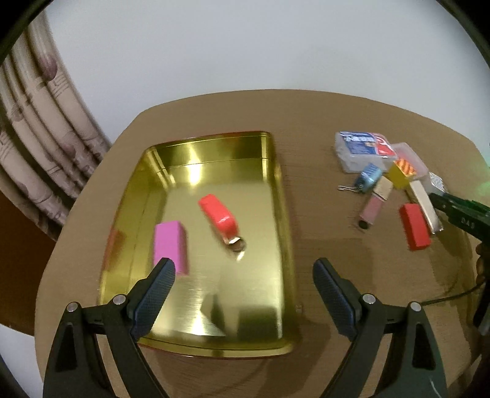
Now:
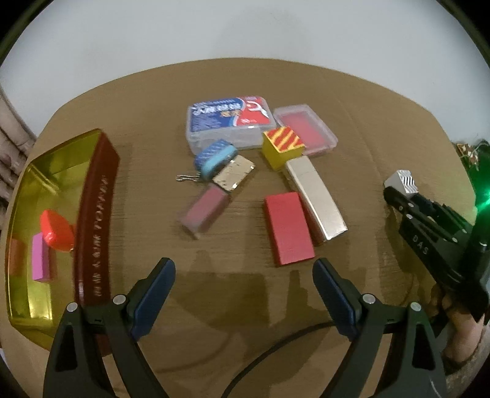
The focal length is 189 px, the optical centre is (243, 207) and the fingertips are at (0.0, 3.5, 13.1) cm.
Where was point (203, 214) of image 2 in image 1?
[374, 214]
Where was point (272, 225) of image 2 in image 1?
[410, 223]
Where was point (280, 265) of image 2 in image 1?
[415, 249]
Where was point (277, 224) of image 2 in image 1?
[412, 223]
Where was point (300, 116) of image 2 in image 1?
[404, 150]
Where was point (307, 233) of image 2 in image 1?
[426, 229]
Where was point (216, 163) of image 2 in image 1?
[375, 180]
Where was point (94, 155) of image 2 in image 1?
[275, 154]
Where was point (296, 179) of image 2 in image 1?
[416, 195]
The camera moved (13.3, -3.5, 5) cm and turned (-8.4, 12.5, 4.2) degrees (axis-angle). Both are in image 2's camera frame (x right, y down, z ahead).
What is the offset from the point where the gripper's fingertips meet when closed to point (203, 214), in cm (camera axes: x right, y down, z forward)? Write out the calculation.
In image 1: (374, 214)
Lens distortion: too large to triangulate
Depth ≈ 14.5 cm
Right of the camera = (x − centre x) × depth ÷ focal length = (203 − 243) × 14.5 ÷ 189 = -3.1 cm
Down from the camera = (y − centre y) × depth ÷ focal length = (214 − 207) × 14.5 ÷ 189 = 0.5 cm
Offset = (right, down, depth) − fingertips = (-3.1, 0.5, 14.5) − (0.0, 3.5, 13.1) = (-3.1, -3.0, 1.4) cm
Would the fingertips close on that exact spot? no
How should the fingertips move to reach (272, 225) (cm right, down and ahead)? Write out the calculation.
In image 1: (410, 223)
Lens distortion: too large to triangulate
Depth ≈ 14.5 cm
Right of the camera = (x − centre x) × depth ÷ focal length = (272 − 243) × 14.5 ÷ 189 = 2.2 cm
Down from the camera = (y − centre y) × depth ÷ focal length = (225 − 207) × 14.5 ÷ 189 = 1.4 cm
Offset = (right, down, depth) − fingertips = (2.2, 1.4, 14.5) − (0.0, 3.5, 13.1) = (2.2, -2.1, 1.4) cm
Would the fingertips close on that exact spot? no
